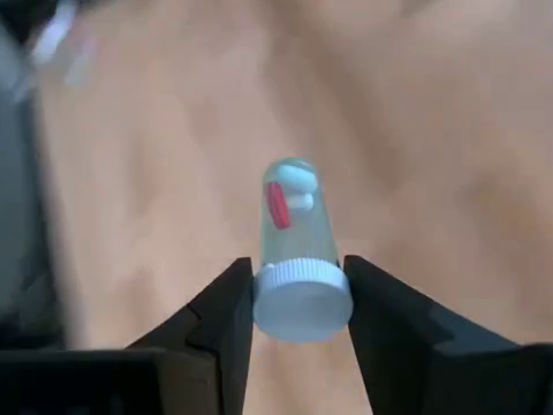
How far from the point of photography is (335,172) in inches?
15.95

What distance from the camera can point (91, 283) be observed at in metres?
0.419

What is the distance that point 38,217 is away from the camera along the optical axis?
1.491 ft

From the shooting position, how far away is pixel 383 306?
77 mm

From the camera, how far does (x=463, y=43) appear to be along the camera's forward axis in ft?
1.377

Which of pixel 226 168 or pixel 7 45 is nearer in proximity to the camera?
pixel 226 168

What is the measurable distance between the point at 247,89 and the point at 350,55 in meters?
0.128

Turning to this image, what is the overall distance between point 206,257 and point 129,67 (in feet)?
0.938

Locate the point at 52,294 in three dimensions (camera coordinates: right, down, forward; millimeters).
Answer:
(-259, 100, 421)

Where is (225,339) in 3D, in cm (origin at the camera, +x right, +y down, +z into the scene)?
(-0.9, 2.2, 6.3)

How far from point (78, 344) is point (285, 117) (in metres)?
0.341

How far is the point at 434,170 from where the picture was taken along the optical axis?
1.270 feet

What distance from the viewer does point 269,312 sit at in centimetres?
9.2

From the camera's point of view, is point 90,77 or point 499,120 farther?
point 90,77

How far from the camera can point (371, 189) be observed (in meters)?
0.393

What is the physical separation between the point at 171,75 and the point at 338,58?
0.697ft

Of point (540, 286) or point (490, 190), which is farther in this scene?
point (490, 190)

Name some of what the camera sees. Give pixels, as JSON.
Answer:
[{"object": "clear medicine bottle", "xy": [294, 248]}]
